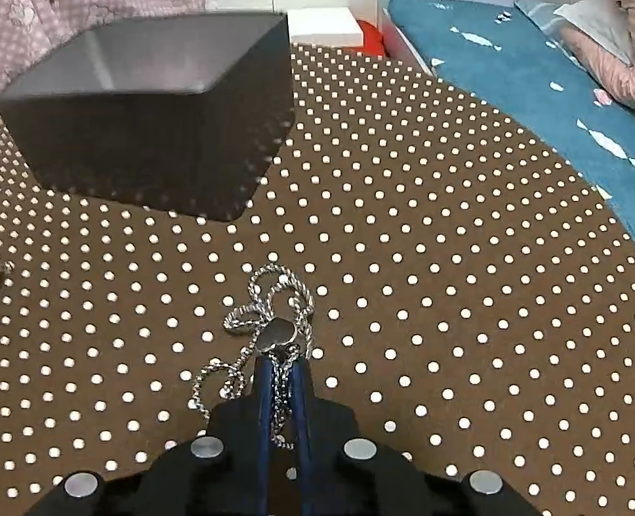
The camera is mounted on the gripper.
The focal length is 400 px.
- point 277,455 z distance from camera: 12.0 centimetres
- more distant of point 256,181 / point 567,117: point 567,117
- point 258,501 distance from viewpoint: 6.3 centimetres
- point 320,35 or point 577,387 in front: point 577,387
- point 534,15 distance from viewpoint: 113.7 centimetres
